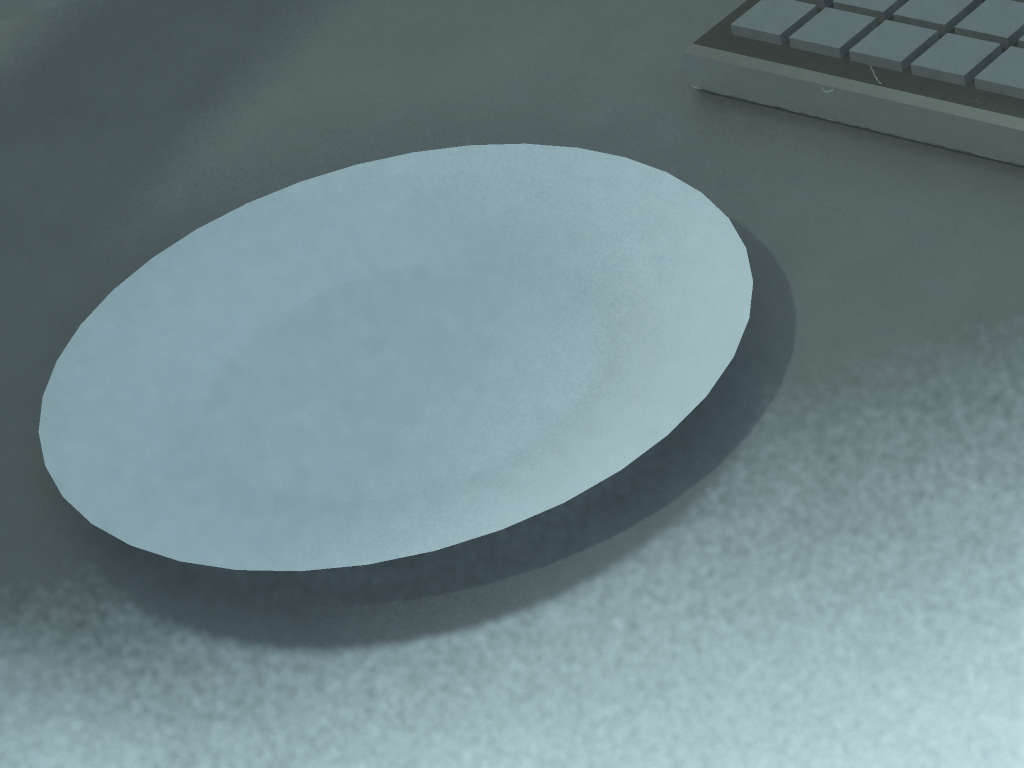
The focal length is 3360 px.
What's the camera's distance to the plate seen at (395, 357)? Reply in plain English. Roughly 794 millimeters.
distance the surface at (430, 490) and the plate seen at (395, 357)
Reply in plain English. roughly 58 millimeters
What depth does the camera see the surface at (654, 420) at? Reply in plain English. Close to 734 millimeters.
